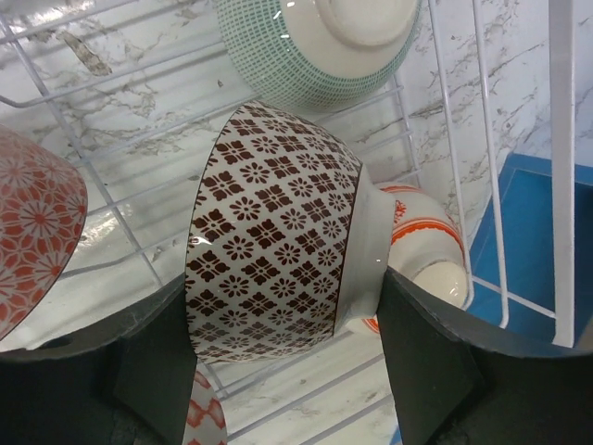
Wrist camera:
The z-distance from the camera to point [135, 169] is 21.8 centimetres.
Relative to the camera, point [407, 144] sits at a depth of 27.0 centimetres.
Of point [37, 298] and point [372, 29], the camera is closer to point [37, 298].
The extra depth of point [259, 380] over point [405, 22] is 14.0 centimetres.
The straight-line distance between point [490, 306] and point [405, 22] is 28.2 centimetres.
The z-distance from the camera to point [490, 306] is 34.2 centimetres.
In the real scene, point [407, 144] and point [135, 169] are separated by 18.9 centimetres, point to point.
